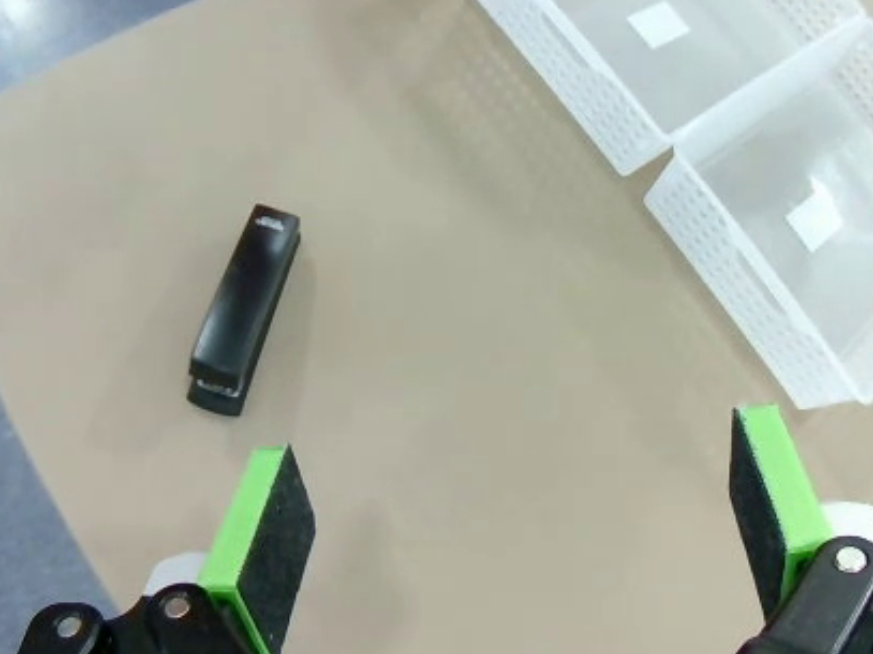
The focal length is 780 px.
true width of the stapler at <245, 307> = 0.032 metres
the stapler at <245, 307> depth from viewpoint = 0.402 metres
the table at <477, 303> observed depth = 0.492 metres
